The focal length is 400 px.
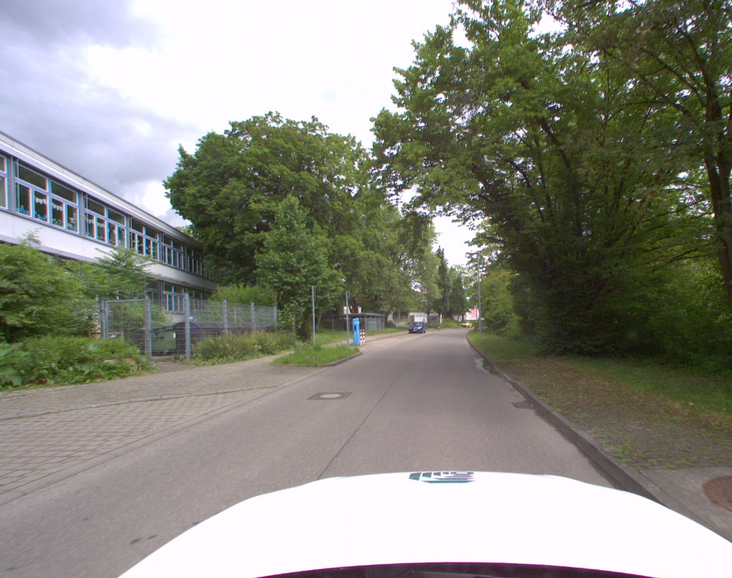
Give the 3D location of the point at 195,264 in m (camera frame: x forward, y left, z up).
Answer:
(42.97, 16.10, 2.15)

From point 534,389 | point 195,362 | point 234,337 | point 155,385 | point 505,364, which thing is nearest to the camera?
point 534,389

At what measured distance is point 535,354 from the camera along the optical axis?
14.4m

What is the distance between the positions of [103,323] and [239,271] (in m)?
23.5

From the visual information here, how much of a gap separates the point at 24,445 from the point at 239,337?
1023cm

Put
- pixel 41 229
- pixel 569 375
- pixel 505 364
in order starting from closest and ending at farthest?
pixel 569 375 < pixel 505 364 < pixel 41 229

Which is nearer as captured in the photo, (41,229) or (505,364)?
(505,364)

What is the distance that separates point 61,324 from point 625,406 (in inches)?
606

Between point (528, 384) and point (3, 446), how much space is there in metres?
8.47

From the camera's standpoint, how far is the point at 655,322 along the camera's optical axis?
10.3 m

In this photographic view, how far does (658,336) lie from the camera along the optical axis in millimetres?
10343

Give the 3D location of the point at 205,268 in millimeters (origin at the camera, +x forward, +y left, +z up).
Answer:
(45804, 16184, 1929)

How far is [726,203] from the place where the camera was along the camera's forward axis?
23.8 ft

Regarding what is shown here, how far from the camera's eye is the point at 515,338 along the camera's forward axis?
84.1ft

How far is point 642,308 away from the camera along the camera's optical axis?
12511mm

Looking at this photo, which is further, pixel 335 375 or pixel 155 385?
pixel 335 375

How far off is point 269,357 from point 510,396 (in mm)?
12099

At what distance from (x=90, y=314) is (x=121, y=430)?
433 inches

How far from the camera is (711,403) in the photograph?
5016 mm

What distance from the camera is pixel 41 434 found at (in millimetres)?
6374

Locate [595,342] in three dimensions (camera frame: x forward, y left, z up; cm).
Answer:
(1208, -770, -173)

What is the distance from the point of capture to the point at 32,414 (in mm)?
7879
